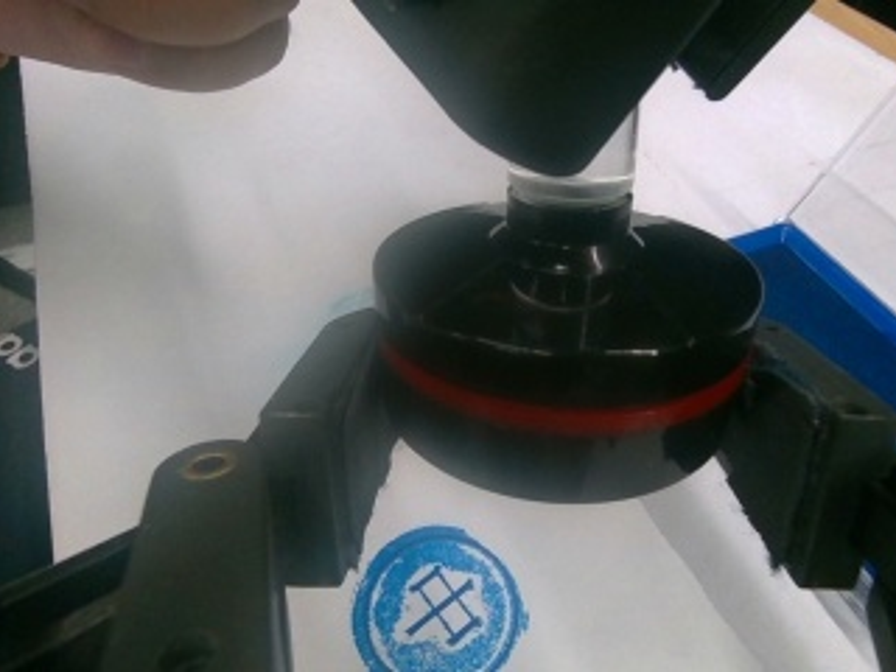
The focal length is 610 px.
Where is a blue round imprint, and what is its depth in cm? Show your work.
Position in the image: (441, 600)
Opposite edges: (354, 597), (522, 597)
Apparent size = 522 - 354 = 168 px
True size: about 4.4 cm
Depth = focal length * true size / apparent size = 610 * 4.4 / 168 = 16.0 cm
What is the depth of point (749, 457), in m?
0.087
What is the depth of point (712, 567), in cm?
17.1
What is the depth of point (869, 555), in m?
0.071
